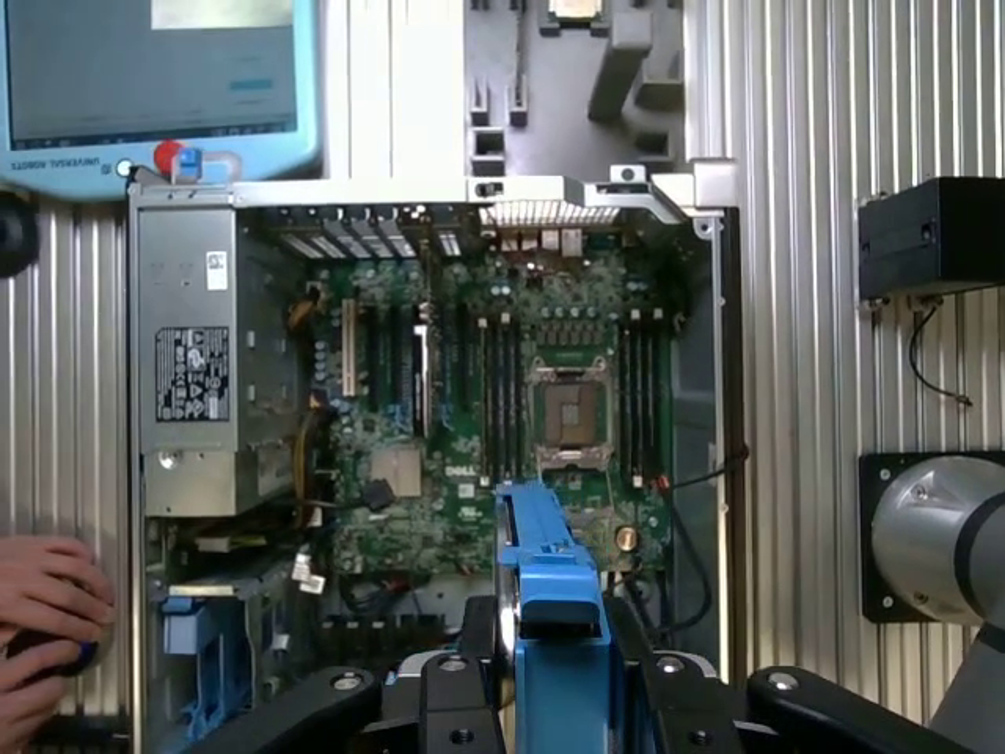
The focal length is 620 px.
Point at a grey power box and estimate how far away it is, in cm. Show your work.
Pixel: (217, 384)
Edges: (212, 211), (221, 516)
Size in the image = √((221 - 212)² + (516 - 211)²) = 305 px
Real size ≈ 20.7 cm
Depth = focal length × real size / size in the image = 620 × 20.7 / 305 = 42.1 cm
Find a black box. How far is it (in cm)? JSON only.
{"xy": [933, 236], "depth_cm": 48.4}
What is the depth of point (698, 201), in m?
0.412
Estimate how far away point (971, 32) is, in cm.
58.8
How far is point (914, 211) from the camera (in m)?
0.502
